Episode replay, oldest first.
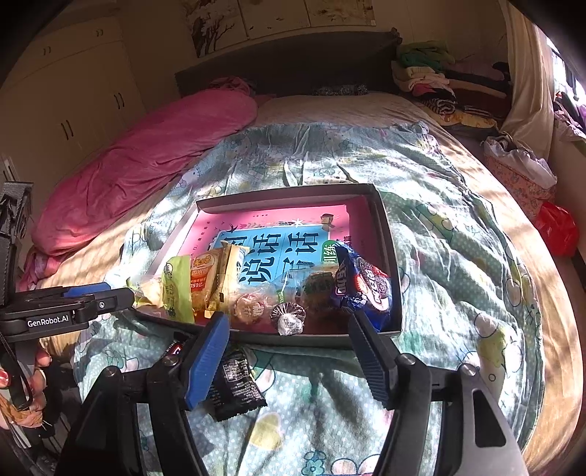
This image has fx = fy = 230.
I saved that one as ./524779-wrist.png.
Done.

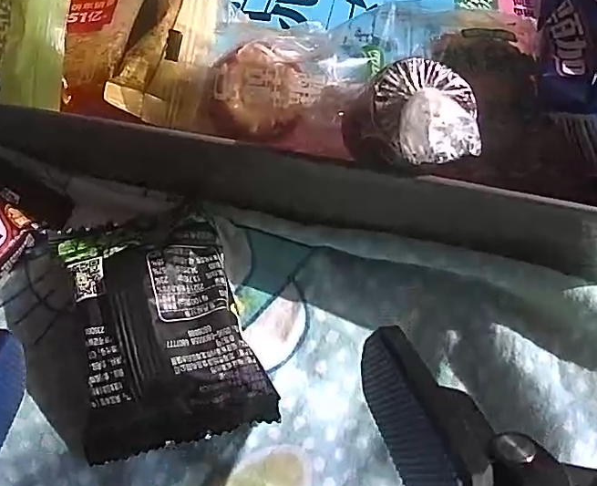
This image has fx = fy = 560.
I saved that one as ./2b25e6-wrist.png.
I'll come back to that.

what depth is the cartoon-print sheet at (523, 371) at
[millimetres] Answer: About 148 mm.
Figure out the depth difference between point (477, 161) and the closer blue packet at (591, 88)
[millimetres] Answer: The gap is 28 mm.
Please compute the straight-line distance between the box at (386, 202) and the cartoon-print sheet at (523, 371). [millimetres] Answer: It's about 63 mm.
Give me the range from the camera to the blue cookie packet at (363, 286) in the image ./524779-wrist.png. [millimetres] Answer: About 163 mm from the camera.
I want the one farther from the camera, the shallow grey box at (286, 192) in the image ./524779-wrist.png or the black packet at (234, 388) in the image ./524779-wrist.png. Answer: The shallow grey box is further away.
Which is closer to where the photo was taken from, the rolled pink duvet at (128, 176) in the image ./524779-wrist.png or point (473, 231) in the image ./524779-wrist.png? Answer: That's point (473, 231) in the image ./524779-wrist.png.
